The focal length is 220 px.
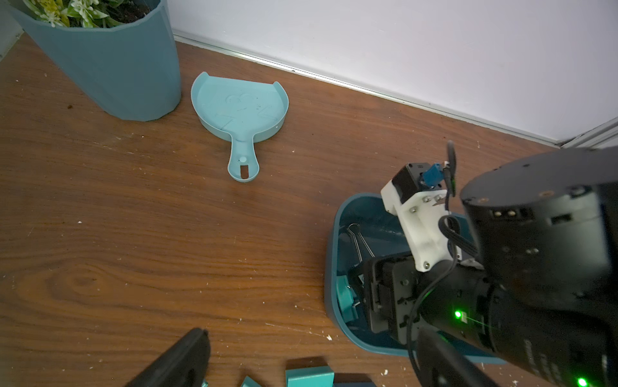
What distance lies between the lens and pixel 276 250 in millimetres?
288

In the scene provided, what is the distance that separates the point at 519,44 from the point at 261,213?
0.527m

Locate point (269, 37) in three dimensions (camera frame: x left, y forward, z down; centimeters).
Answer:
(7.1, 38.7, -28.2)

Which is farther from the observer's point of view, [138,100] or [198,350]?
[138,100]

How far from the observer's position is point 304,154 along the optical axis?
35.6cm

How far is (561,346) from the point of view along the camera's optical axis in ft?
0.330

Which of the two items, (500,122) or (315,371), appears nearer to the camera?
(315,371)

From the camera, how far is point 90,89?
0.803ft

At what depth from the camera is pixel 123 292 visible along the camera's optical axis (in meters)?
0.232

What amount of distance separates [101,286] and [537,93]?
2.657ft

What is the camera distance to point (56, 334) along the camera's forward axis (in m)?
0.207

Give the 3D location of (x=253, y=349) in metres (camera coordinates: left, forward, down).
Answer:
(0.062, 0.242, 0.149)

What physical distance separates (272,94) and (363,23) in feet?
0.621

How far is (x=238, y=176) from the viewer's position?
278 millimetres

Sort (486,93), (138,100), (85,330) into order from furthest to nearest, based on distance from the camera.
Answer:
1. (486,93)
2. (138,100)
3. (85,330)

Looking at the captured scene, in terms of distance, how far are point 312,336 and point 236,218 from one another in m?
0.168

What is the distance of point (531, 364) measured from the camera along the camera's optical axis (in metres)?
0.113
